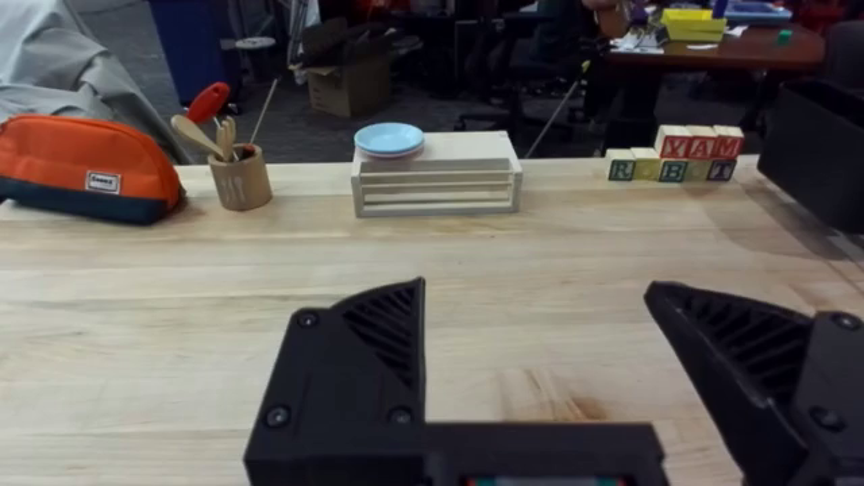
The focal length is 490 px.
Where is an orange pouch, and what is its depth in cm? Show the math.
Position in the image: (85, 168)
Opposite edges: (83, 214), (97, 121)
Size in the image = √((97 - 83)² + (214 - 121)²) = 94 px
True size ≈ 10.6 cm
Depth = focal length × true size / size in the image = 490 × 10.6 / 94 = 55.3 cm
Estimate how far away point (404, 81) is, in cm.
389.9
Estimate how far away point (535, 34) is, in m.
2.445
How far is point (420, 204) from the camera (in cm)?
55.6
